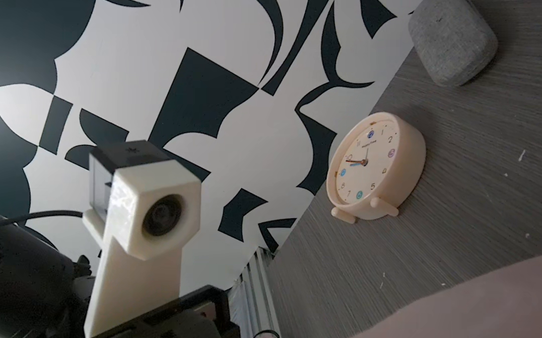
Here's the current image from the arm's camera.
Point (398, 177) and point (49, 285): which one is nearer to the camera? Point (49, 285).
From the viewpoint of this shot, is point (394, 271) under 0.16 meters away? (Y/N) N.
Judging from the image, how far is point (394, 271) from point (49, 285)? Approximately 0.334 meters.
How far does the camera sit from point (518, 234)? Approximately 0.303 meters.
